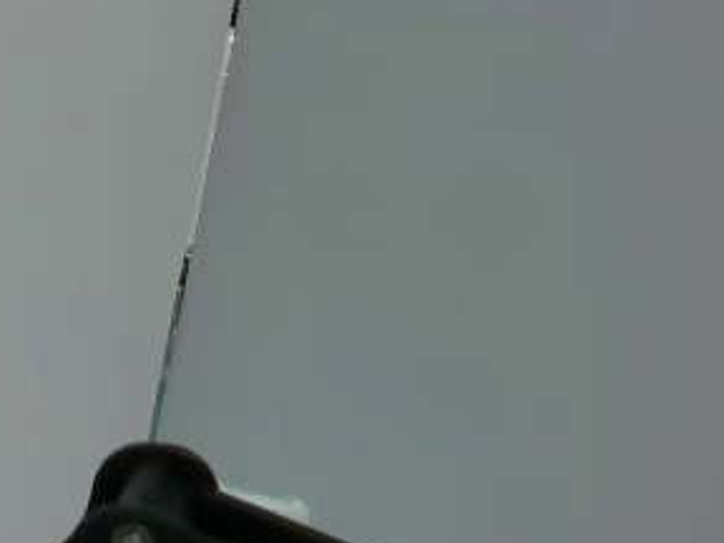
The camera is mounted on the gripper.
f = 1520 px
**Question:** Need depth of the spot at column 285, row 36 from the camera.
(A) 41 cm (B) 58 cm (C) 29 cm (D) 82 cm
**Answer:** D

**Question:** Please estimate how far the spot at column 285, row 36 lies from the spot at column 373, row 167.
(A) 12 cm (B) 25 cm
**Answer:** A

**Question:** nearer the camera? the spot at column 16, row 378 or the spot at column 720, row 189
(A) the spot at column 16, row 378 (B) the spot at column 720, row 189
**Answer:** B

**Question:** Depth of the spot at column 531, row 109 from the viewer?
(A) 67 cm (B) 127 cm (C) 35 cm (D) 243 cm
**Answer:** A

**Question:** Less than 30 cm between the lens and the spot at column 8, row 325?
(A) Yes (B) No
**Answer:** B

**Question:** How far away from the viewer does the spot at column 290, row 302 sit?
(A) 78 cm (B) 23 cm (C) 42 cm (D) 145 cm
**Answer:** A

